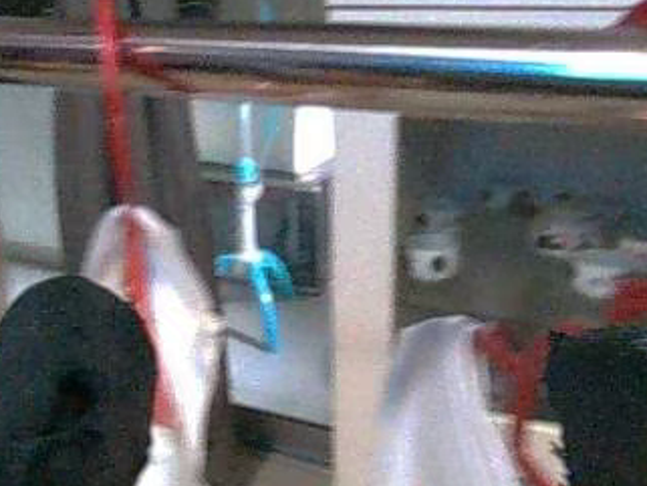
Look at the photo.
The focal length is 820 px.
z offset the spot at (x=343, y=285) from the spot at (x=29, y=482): 75.0 cm
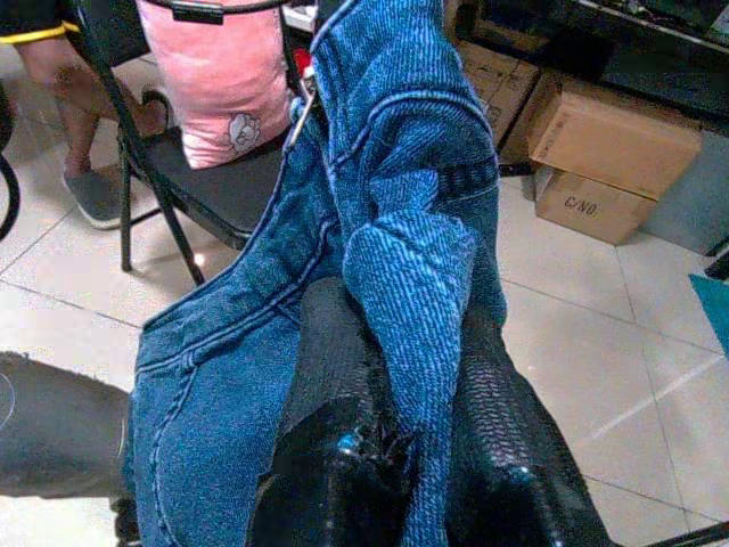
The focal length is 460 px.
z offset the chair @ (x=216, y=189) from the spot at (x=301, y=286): 74.4 cm
